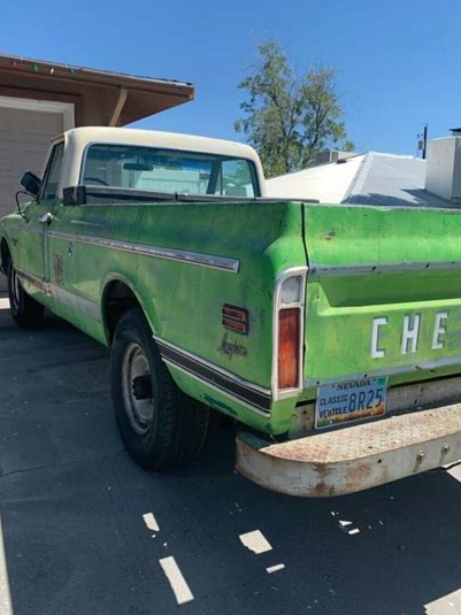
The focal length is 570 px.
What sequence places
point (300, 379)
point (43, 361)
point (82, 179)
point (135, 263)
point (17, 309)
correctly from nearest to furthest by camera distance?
point (300, 379) → point (135, 263) → point (82, 179) → point (43, 361) → point (17, 309)

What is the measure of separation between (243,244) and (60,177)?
3.40 metres

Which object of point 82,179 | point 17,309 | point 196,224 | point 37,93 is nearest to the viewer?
point 196,224

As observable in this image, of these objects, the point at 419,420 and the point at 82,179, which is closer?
the point at 419,420

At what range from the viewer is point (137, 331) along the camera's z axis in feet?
10.6

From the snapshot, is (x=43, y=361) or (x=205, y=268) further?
(x=43, y=361)

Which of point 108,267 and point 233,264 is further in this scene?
point 108,267

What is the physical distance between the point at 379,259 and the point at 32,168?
951 centimetres

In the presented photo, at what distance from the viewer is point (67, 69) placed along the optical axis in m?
8.82

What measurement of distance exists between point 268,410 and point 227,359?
30cm

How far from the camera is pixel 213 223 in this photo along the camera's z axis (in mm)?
2440

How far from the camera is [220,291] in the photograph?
7.61 ft

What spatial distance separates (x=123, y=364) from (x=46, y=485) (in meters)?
0.82

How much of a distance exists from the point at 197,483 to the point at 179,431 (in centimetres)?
45

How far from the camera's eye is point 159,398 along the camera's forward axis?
9.97ft

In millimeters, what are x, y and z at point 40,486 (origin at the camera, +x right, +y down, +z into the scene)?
(-1092, 1033, 3287)

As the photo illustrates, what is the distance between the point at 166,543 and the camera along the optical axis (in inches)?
109

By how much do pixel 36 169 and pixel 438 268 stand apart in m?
9.45

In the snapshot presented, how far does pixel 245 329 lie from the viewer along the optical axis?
2.16 metres

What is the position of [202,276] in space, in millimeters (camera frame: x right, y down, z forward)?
(-118, -133, 2437)

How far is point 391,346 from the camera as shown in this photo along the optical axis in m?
2.37

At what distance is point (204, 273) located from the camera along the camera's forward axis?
2428 mm

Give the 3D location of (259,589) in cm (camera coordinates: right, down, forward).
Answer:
(13, 124, 248)
